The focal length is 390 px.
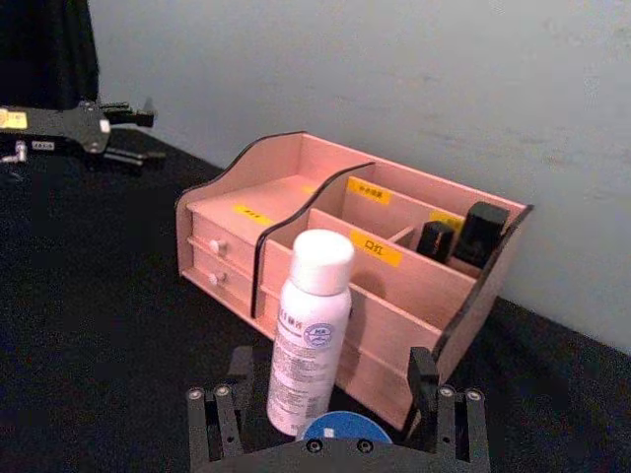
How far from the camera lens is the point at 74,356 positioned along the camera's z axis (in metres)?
0.307

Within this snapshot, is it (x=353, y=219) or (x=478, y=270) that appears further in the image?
(x=353, y=219)

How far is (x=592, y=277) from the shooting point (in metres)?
0.410

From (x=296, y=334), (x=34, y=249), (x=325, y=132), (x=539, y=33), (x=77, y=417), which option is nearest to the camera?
(x=296, y=334)

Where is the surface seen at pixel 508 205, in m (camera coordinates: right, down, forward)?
(0.181, -0.029, 0.358)

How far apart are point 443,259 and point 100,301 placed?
319 millimetres

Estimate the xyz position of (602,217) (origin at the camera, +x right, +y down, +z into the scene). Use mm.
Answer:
(292, -19, 387)

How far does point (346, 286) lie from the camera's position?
0.756ft

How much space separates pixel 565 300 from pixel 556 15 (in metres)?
0.295

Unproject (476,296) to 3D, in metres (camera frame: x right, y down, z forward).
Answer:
(0.115, 0.042, 0.273)

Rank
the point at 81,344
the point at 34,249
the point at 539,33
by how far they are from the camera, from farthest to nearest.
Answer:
the point at 34,249
the point at 539,33
the point at 81,344

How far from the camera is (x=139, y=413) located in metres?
0.271

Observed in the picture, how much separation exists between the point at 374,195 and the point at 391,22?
233 millimetres

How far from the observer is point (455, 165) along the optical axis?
1.527 ft

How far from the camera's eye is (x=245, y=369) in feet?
0.479

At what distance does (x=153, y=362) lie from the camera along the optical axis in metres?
0.312

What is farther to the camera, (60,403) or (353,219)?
(353,219)

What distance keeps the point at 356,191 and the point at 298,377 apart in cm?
21.0

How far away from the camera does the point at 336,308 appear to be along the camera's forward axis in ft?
0.741

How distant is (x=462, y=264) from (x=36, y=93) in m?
0.991

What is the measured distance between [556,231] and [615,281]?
7.4cm

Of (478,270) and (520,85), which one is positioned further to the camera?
(520,85)

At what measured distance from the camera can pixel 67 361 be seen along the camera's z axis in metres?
0.302
